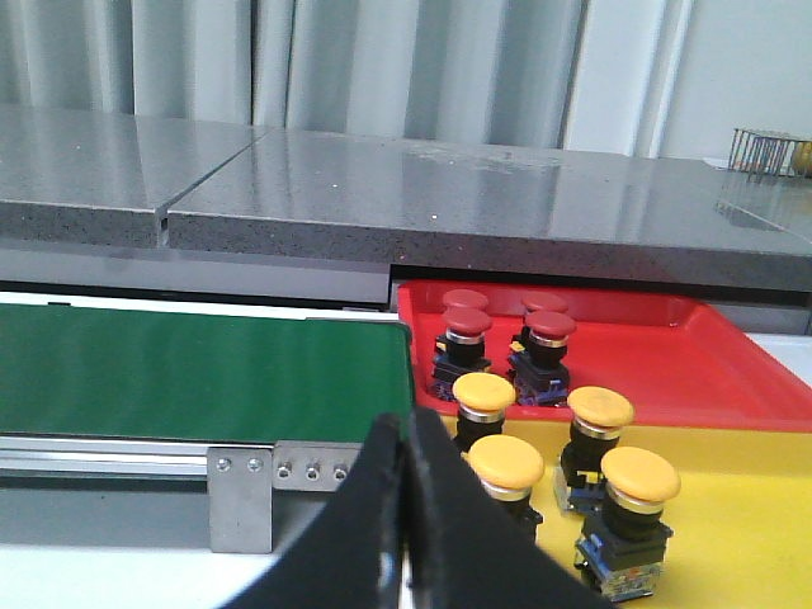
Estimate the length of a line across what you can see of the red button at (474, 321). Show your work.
Real span: about 3.4 cm
Edge pixels: (445, 321), (491, 321)
Span in the image = 491 - 445 = 46 px
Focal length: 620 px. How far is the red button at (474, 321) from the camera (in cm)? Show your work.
Distance = focal length * real span / span in the image = 620 * 3.4 / 46 = 45.8 cm
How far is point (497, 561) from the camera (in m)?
0.068
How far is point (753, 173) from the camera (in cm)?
111.5
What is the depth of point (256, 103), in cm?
116.8
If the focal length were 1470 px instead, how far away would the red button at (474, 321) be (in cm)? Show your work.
Distance = focal length * real span / span in the image = 1470 * 3.4 / 46 = 108.7 cm
